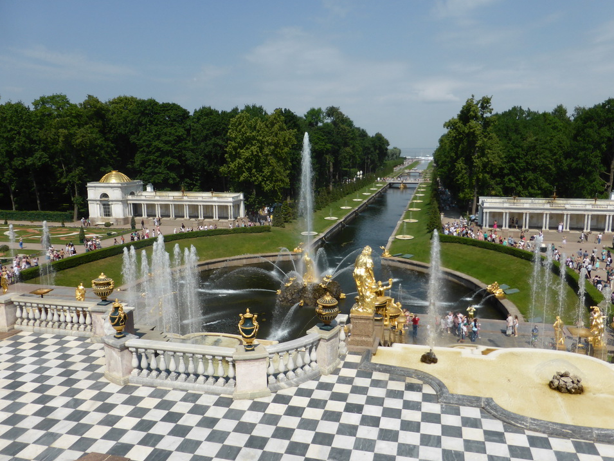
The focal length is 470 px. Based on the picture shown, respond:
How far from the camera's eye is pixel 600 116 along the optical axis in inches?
2529

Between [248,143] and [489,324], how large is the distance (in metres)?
46.3

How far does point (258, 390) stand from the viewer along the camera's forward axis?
43.1 ft

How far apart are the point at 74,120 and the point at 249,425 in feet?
257

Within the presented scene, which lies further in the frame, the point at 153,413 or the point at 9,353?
the point at 9,353

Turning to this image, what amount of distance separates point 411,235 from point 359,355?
1830 inches

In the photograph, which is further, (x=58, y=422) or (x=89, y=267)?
(x=89, y=267)

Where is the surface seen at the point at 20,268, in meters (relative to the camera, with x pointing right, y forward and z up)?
(-24.17, 40.12, -3.23)

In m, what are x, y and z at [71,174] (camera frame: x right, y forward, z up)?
(-35.21, 70.84, 8.30)

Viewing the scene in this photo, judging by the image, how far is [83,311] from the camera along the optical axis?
59.8 feet

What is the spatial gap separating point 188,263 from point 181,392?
969 inches

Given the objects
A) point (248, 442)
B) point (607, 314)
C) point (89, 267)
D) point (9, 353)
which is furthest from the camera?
point (89, 267)

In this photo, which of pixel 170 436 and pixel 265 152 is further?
pixel 265 152

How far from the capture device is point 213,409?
41.2 feet

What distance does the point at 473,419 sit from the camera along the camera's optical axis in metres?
12.0

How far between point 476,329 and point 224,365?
18737mm

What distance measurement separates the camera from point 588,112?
6631cm

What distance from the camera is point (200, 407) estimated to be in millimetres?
12636

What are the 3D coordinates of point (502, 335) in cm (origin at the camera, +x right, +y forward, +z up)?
(1209, 2898, -646)

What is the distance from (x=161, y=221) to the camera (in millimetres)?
70031

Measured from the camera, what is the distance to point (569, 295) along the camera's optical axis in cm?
3500

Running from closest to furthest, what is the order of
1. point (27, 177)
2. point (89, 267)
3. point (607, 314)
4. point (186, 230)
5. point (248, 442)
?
1. point (248, 442)
2. point (607, 314)
3. point (89, 267)
4. point (186, 230)
5. point (27, 177)

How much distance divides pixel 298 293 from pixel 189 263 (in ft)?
34.2
